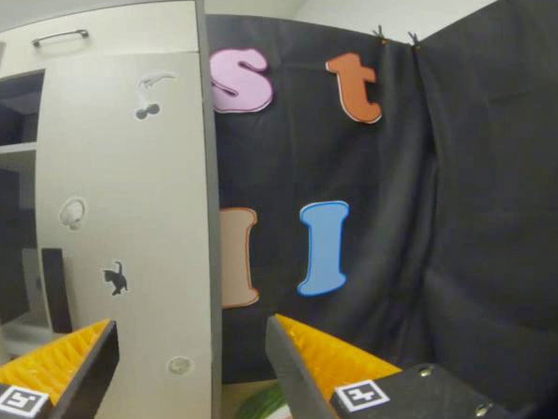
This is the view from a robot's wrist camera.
What's the z-distance of the point at (154, 301) from the camera?

408 mm

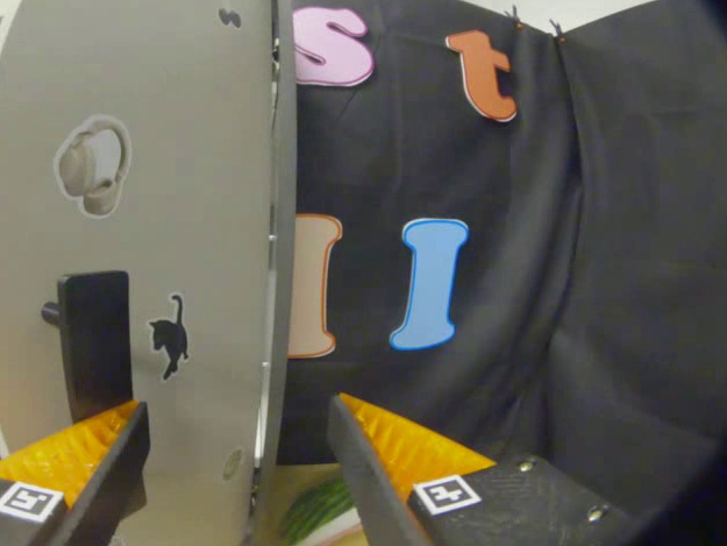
What's the z-distance of the point at (347, 66) from the camera?

673 mm

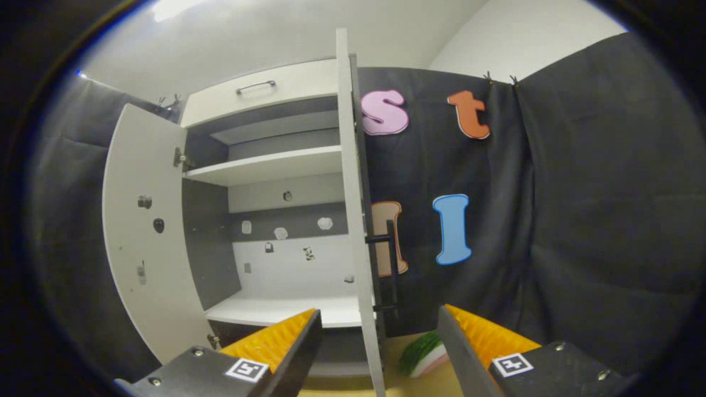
What's the z-distance of the point at (408, 336) from the camera?

819 mm

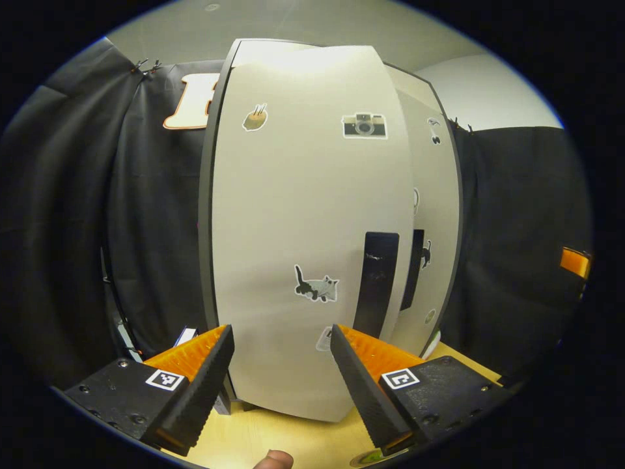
What's the z-distance of the point at (209, 134) from the camera?

242 mm

